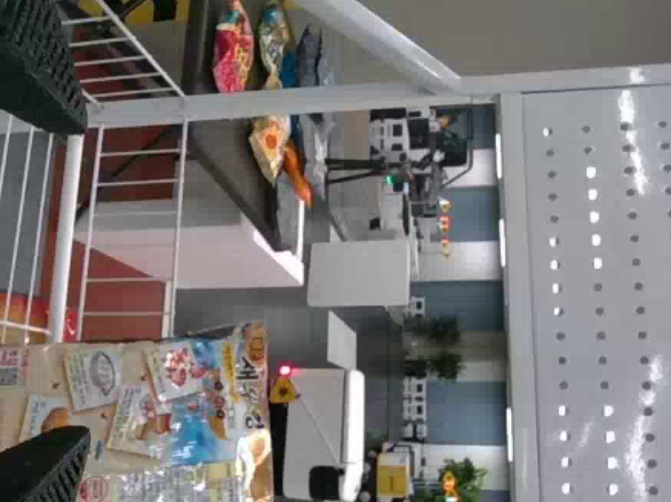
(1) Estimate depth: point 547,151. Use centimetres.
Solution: 43.0 centimeters
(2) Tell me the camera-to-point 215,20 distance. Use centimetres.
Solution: 130.4 centimeters
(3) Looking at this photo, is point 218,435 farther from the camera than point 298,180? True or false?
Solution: false
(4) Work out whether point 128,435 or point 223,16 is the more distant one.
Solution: point 223,16
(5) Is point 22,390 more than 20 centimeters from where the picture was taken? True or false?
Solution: true
